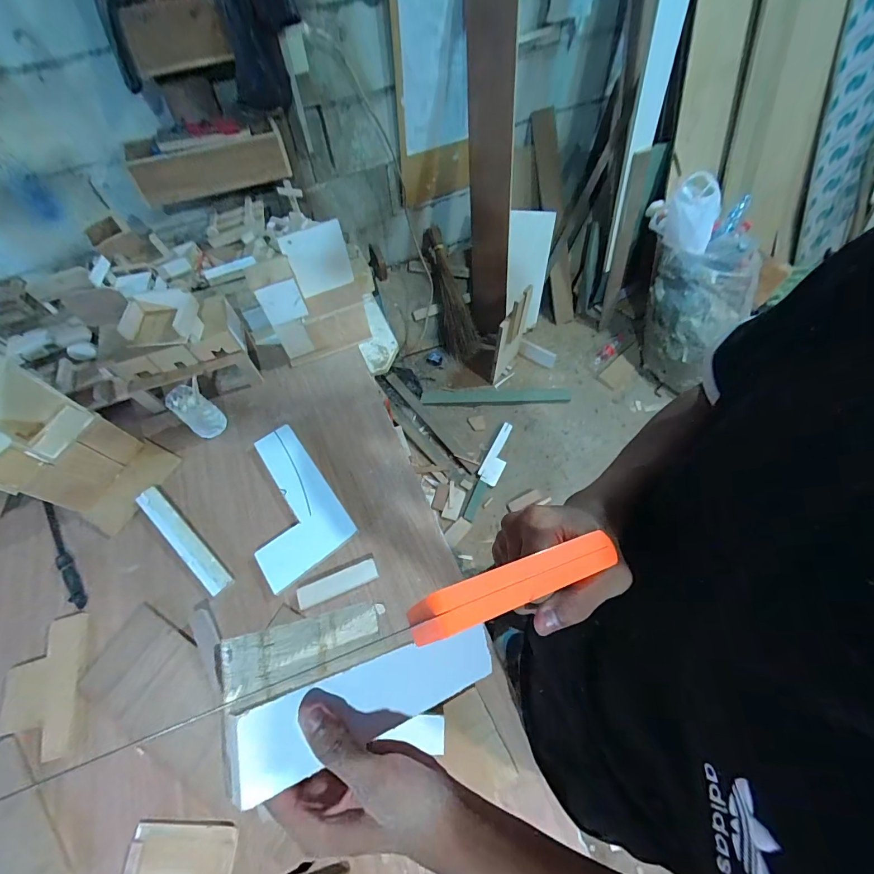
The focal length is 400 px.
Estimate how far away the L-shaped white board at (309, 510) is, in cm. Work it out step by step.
Endpoints: (255, 442), (331, 554)
Actual span ≈ 25.6 cm
Apparent span = √((331 - 255)² + (554 - 442)²) = 135 px
Depth = focal length × actual span / apparent span = 400 × 25.6 / 135 = 75.9 cm
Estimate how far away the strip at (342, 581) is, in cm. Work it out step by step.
Endpoints: (297, 602), (376, 567)
Actual span ≈ 15.0 cm
Apparent span = √((376 - 297)² + (602 - 567)²) = 86 px
Depth = focal length × actual span / apparent span = 400 × 15.0 / 86 = 69.8 cm
